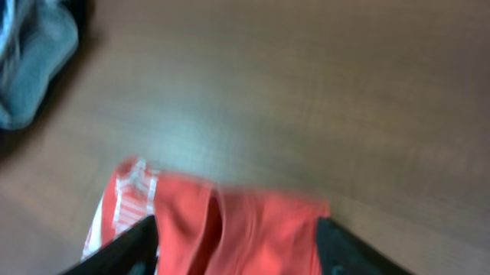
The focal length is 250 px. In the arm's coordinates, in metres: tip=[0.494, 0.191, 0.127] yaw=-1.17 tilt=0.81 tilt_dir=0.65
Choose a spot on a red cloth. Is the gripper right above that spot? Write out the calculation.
Red cloth: pixel (237, 231)
Where the gripper would land: (280, 228)
Offset right in the picture ≈ -0.033 m
Offset up in the picture ≈ -0.003 m
Picture right, in the arm's axes = (cos(yaw), sin(yaw)) = (cos(-1.17), sin(-1.17)) = (0.390, -0.921)
Picture up, in the arm's axes = (-sin(yaw), cos(yaw)) = (0.921, 0.390)
Move = offset right × picture right + offset up × picture up = -0.033 × (0.390, -0.921) + (-0.003) × (0.921, 0.390) = (-0.016, 0.029) m
New position = tip + move = (0.494, 0.191) + (-0.016, 0.029) = (0.478, 0.220) m
Length of the move = √((-0.016)² + 0.029²) = 0.033 m
Lined up (within 0.02 m)? 0.033 ≥ 0.02, so no
